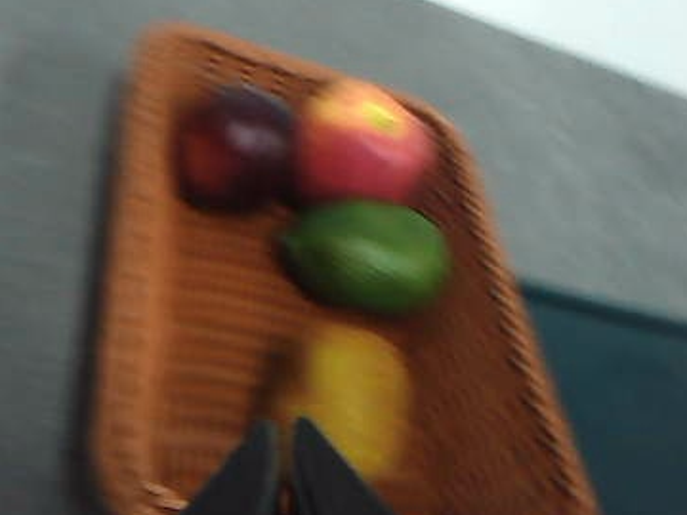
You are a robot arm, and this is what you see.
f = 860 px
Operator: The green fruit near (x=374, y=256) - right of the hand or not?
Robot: yes
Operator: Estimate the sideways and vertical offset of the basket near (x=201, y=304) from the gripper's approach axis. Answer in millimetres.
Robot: 39 to the left, 95 down
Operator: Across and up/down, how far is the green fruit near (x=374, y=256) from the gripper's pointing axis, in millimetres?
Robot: 40 to the right, 77 down
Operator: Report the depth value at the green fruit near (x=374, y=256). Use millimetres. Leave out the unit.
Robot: 398
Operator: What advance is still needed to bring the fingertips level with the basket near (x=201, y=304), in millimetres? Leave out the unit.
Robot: 253
